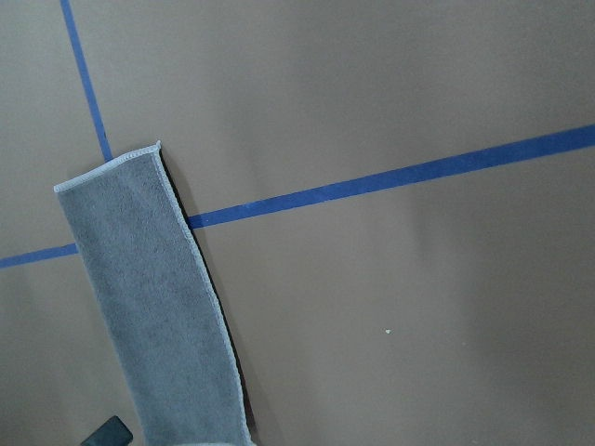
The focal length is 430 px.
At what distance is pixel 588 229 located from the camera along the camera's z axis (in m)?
0.212

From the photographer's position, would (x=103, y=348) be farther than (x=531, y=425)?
Yes

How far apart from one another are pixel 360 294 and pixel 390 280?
0.91 inches

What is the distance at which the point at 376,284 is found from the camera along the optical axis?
0.884ft

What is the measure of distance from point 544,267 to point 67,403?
0.473m

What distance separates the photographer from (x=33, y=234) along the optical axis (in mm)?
426

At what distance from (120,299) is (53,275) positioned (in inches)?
3.82

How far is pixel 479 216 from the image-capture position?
234 millimetres

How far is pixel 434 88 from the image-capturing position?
232 mm

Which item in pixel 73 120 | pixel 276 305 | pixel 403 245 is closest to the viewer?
pixel 403 245

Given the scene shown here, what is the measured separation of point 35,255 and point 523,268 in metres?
0.433

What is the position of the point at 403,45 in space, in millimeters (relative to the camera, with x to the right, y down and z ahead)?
(58, -97, 236)

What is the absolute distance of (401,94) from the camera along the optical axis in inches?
9.49

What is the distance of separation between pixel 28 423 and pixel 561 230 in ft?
1.927

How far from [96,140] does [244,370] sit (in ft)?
0.739

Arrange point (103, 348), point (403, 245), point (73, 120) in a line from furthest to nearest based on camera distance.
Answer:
point (103, 348) → point (73, 120) → point (403, 245)

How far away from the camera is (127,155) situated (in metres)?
0.342

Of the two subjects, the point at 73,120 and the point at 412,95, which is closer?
the point at 412,95

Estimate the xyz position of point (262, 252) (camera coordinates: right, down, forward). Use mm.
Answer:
(-25, 22, 304)

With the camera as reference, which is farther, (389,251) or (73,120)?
(73,120)

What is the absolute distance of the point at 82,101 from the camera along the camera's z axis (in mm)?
359

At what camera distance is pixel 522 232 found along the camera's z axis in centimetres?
22.6

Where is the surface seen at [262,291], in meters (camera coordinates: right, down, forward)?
(-0.025, 0.050, 0.310)
